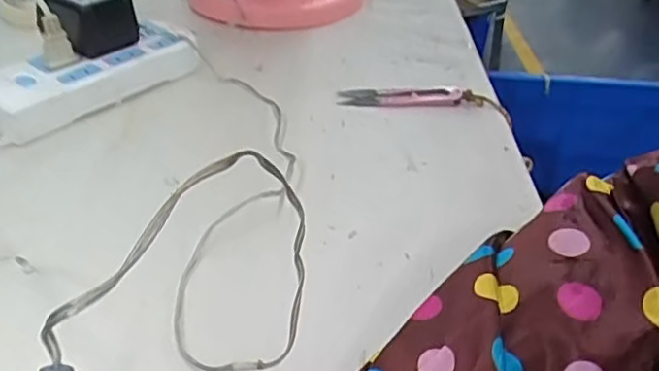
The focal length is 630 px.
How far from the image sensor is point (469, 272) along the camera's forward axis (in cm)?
28.3

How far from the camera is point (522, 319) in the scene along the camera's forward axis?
258 mm

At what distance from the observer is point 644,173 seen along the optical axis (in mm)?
293

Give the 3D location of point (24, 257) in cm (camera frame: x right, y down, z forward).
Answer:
(-17.5, 4.2, 36.6)

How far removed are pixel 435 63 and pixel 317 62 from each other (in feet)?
0.371

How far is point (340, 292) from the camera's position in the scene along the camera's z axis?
0.356 meters

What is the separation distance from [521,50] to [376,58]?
84.62 inches

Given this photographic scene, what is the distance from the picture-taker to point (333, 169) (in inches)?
17.68

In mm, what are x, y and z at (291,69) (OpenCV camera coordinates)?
(-34, -103, 557)

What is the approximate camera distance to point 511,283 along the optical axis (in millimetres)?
273

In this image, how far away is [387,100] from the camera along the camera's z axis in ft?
1.719

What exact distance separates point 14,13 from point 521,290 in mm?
576

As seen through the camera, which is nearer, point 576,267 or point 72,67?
point 576,267

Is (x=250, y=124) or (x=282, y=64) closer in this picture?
(x=250, y=124)

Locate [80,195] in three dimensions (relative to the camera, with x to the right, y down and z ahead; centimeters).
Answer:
(-16.7, 0.7, 42.4)

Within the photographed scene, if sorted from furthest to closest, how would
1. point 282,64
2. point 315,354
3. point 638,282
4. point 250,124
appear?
point 282,64 → point 250,124 → point 315,354 → point 638,282

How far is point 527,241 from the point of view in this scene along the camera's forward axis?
0.299m

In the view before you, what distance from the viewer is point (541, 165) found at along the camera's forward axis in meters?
1.266

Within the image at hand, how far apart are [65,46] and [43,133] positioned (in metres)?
0.078

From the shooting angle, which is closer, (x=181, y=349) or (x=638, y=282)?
(x=638, y=282)

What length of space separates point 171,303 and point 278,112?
0.700 feet

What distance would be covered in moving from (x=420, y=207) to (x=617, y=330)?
0.583 ft

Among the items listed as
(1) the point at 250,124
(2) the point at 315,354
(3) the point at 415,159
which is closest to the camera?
(2) the point at 315,354
